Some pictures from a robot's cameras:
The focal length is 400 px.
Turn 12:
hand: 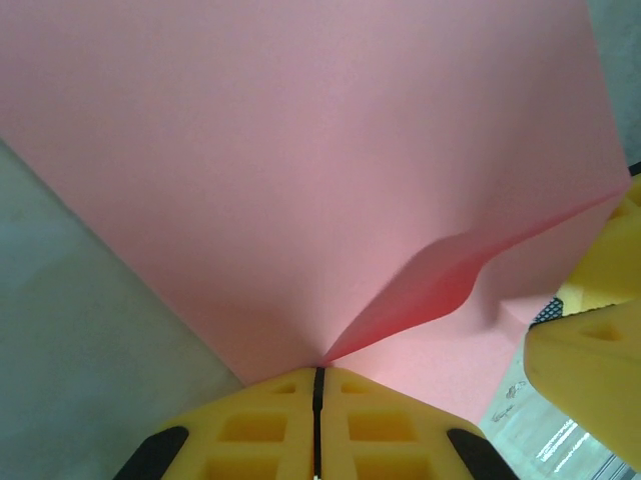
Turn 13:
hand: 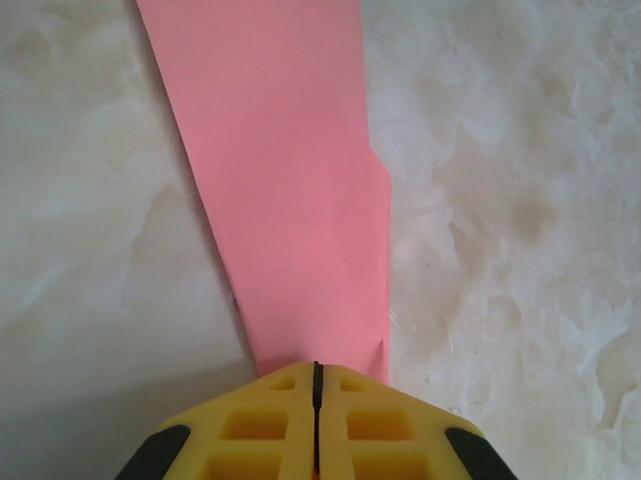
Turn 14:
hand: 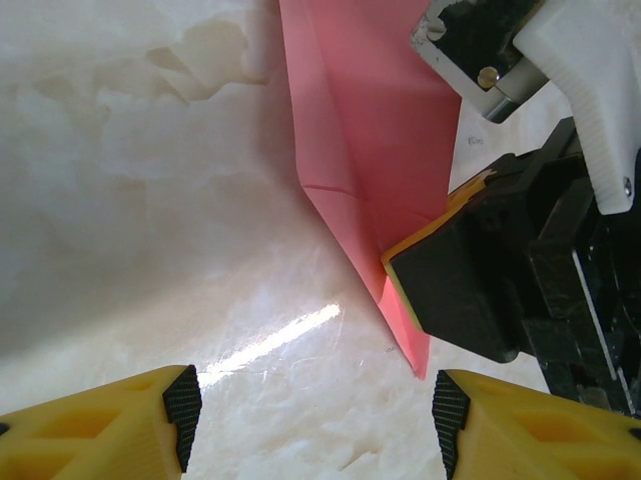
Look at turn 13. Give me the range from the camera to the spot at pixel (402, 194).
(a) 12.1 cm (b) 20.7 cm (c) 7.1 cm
(a) 12.1 cm
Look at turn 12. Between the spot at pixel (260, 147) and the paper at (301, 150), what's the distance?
0.8 cm
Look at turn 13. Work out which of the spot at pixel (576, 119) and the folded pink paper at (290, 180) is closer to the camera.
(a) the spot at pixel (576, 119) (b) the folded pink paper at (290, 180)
(b) the folded pink paper at (290, 180)
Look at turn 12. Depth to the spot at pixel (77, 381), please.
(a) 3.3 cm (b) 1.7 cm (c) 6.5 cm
(c) 6.5 cm
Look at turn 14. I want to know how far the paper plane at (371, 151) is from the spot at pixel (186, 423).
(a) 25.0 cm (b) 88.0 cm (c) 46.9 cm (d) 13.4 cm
(d) 13.4 cm
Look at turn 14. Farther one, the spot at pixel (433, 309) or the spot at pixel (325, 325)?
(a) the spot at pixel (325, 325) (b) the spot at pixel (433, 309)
(a) the spot at pixel (325, 325)
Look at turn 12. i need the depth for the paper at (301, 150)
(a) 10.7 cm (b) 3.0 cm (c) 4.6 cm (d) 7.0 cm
(d) 7.0 cm
